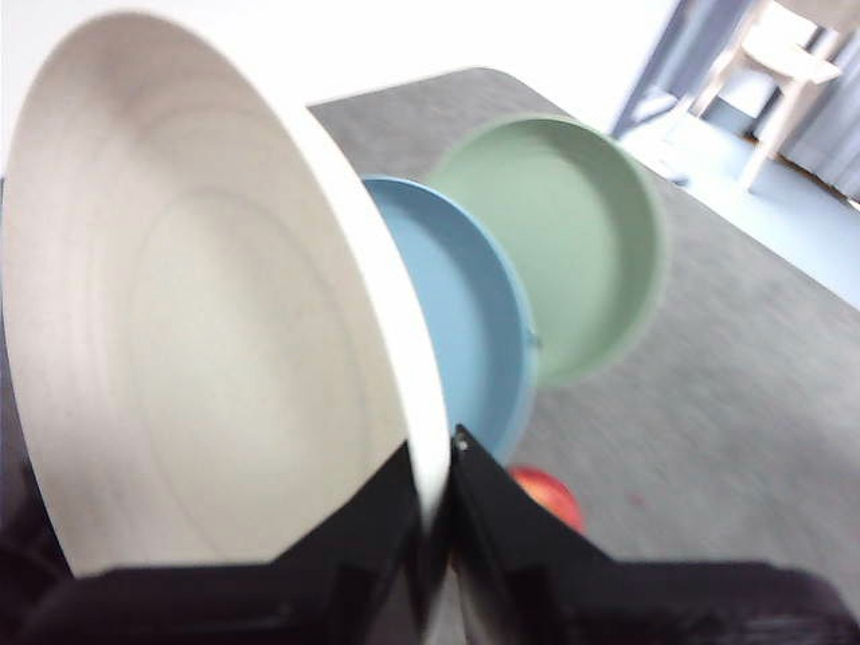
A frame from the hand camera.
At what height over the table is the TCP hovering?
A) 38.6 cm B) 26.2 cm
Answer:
B)
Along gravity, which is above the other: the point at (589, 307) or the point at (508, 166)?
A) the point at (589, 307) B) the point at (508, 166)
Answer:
B)
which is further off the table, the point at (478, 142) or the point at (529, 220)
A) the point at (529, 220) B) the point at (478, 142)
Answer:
B)
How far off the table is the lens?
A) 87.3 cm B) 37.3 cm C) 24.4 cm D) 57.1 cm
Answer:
B)
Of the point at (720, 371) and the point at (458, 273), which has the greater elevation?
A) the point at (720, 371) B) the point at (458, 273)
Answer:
B)
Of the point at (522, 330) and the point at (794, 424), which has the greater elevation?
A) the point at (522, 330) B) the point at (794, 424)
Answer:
A)
